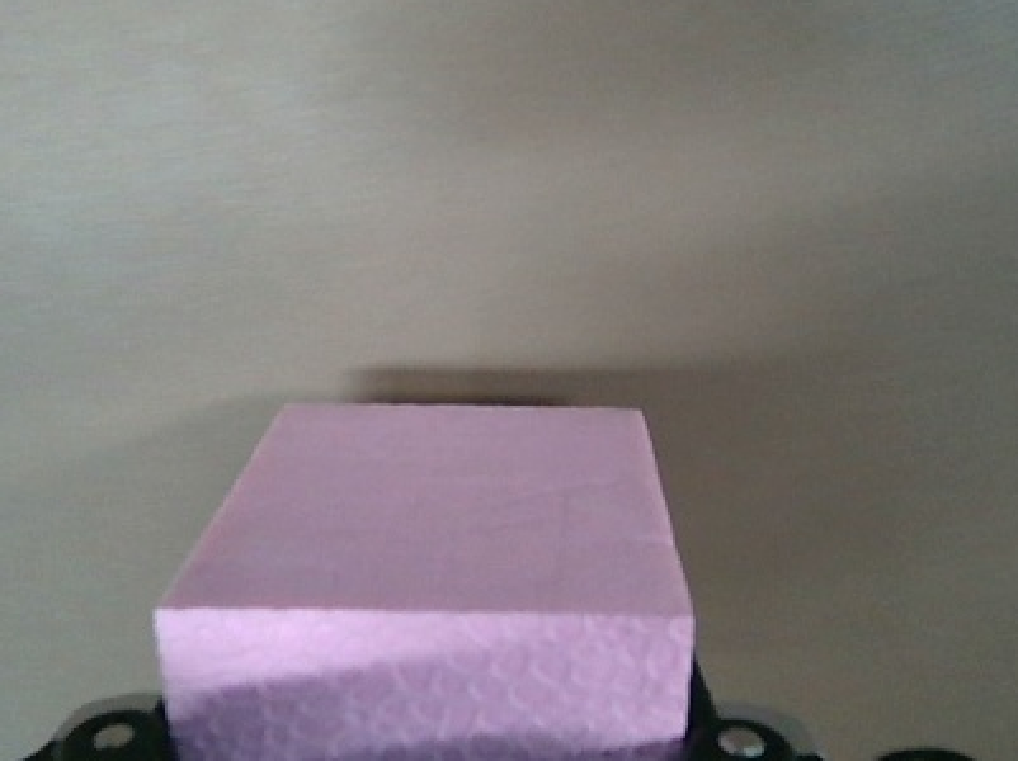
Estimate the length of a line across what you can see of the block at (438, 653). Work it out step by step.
Physical span ≈ 5.8 cm
Endpoints: (161, 653), (691, 653)
Span in pixels = 691 - 161 = 530 px
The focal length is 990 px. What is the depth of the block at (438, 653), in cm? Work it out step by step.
Distance = focal length × physical span / span in pixels = 990 × 5.8 / 530 = 10.8 cm
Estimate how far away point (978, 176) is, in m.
0.173
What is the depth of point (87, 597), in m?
0.195
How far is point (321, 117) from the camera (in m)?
0.173
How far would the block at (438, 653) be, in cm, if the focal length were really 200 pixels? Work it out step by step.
Distance = focal length × physical span / span in pixels = 200 × 5.8 / 530 = 2.2 cm
